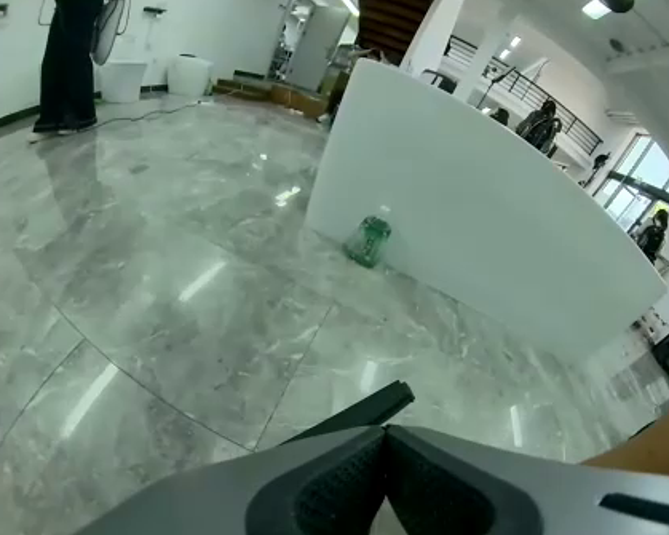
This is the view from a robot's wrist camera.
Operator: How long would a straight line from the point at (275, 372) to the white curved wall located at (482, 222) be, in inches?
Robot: 28.2
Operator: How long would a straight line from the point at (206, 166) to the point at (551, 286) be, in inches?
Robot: 60.4
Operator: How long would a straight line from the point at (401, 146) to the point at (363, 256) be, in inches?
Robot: 14.1
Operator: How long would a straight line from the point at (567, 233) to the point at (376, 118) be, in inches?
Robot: 27.4
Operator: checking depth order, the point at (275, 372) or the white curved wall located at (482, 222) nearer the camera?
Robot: point at (275, 372)
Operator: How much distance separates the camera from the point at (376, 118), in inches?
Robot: 26.0
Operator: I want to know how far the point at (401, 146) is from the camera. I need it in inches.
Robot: 26.4
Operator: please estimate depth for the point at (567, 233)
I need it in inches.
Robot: 22.2
